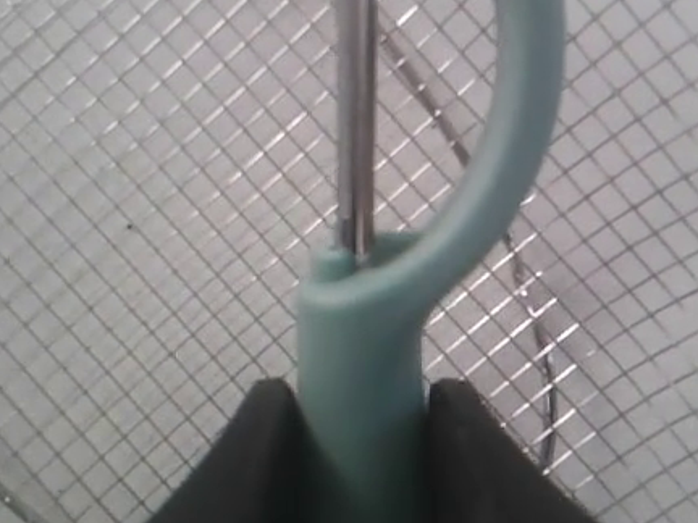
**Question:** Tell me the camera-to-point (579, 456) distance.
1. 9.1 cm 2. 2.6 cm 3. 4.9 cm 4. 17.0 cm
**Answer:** 4.

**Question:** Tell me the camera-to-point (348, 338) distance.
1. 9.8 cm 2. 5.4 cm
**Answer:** 1.

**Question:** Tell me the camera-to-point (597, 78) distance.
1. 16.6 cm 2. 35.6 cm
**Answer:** 1.

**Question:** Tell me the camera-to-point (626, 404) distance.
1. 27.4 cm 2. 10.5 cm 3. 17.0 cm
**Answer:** 3.

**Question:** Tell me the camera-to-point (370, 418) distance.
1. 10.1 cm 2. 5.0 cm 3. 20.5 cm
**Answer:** 1.

